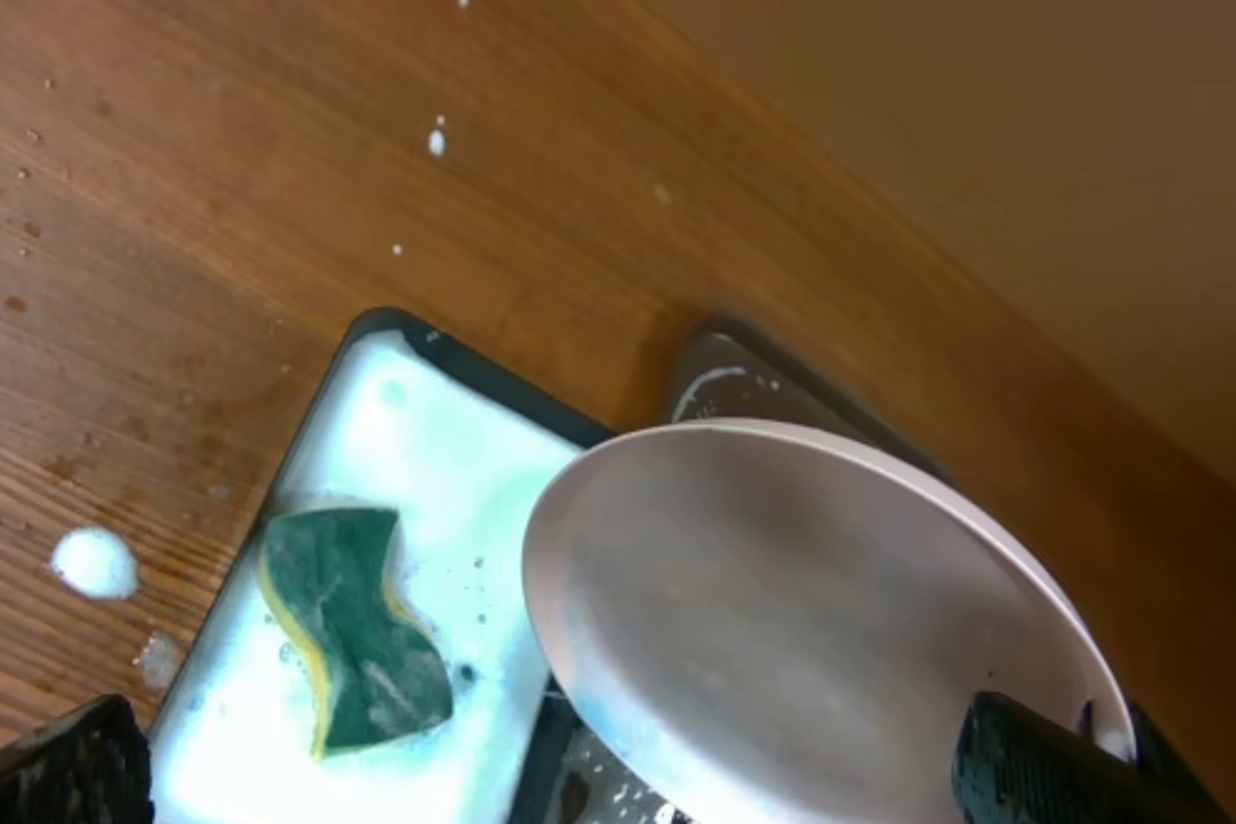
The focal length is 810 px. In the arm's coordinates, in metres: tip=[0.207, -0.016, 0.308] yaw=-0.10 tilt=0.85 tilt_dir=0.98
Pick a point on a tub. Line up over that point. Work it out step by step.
Tub: at (228, 725)
Where the gripper would land: (219, 689)
Error right in the picture ≈ 0.006 m
Error up in the picture ≈ -0.016 m
Picture right, in the arm's axes = (cos(yaw), sin(yaw)) = (cos(-0.10), sin(-0.10)) = (0.995, -0.100)
Picture up, in the arm's axes = (-sin(yaw), cos(yaw)) = (0.100, 0.995)
Move = error right × picture right + error up × picture up = 0.006 × (0.995, -0.100) + (-0.016) × (0.100, 0.995) = (0.004, -0.017) m
Target = tip + move = (0.207, -0.016) + (0.004, -0.017) = (0.211, -0.033) m
Distance to move = √(0.004² + (-0.017)²) = 0.017 m
Lined up before moving (within 0.02 m)? 0.017 < 0.02, so yes
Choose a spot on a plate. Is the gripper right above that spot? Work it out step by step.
Plate: at (827, 652)
Where the gripper would land: (219, 689)
Error right in the picture ≈ 0.145 m
Error up in the picture ≈ 0.014 m
Picture right, in the arm's axes = (cos(yaw), sin(yaw)) = (cos(-0.10), sin(-0.10)) = (0.995, -0.100)
Picture up, in the arm's axes = (-sin(yaw), cos(yaw)) = (0.100, 0.995)
Move = error right × picture right + error up × picture up = 0.145 × (0.995, -0.100) + 0.014 × (0.100, 0.995) = (0.146, -0.001) m
Target = tip + move = (0.207, -0.016) + (0.146, -0.001) = (0.353, -0.017) m
Distance to move = √(0.146² + (-0.001)²) = 0.146 m
Lined up (within 0.02 m)? 0.146 ≥ 0.02, so no
